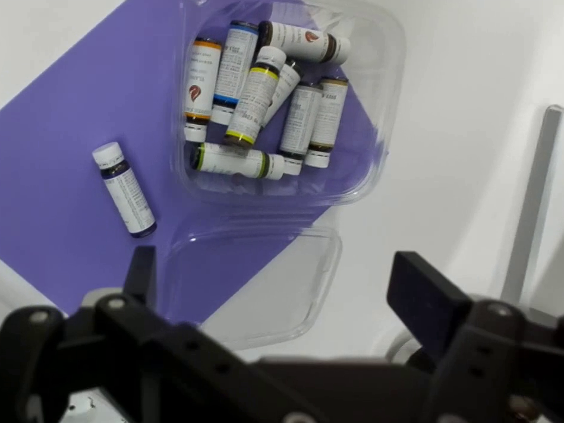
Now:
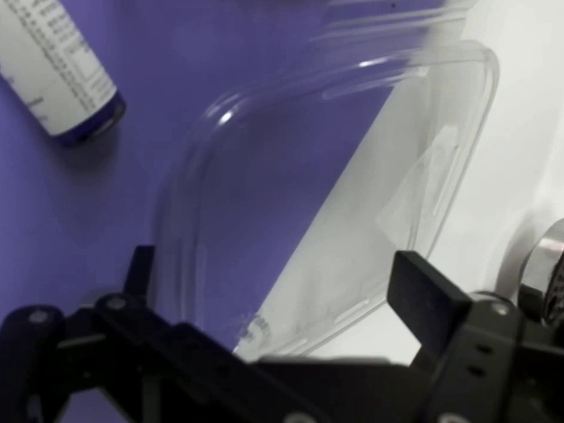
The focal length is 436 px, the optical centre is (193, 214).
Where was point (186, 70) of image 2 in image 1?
[189, 212]
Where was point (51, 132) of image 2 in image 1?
[130, 232]
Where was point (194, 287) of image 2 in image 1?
[173, 299]
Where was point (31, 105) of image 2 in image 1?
[124, 222]
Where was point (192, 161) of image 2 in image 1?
[183, 247]
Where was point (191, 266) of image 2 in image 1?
[173, 290]
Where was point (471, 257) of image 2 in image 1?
[358, 336]
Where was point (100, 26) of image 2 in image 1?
[157, 193]
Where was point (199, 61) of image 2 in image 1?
[195, 209]
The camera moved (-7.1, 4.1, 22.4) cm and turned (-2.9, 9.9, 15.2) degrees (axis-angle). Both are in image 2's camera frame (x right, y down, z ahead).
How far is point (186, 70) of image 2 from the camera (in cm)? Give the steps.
Match in image 1: (189, 212)
Lens distortion: small
With the camera's turn undone = (189, 212) rotated by (2.9, -9.9, -15.2) degrees = (110, 201)
Disparity in y = 201 − 70 = 131 px
Pixels from centre = 201 − 214 = -13 px
Depth = (focal length × move down − pixels from centre × move ahead) ÷ disparity = (436 × 4.1 − (-13) × 22.4) ÷ 131 = (1787.6 − (-291.2)) ÷ 131 = 2078.8 ÷ 131 = 15.9 cm
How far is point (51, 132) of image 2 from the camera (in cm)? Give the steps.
Match in image 1: (130, 232)
Lens distortion: small
With the camera's turn undone = (130, 232) rotated by (2.9, -9.9, -15.2) degrees = (56, 237)
Disparity in y = 237 − 132 = 105 px
Pixels from centre = 237 − 214 = 23 px
Depth = (focal length × move down − pixels from centre × move ahead) ÷ disparity = (436 × 4.1 − 23 × 22.4) ÷ 105 = (1787.6 − 515.2) ÷ 105 = 1272.4 ÷ 105 = 12.1 cm
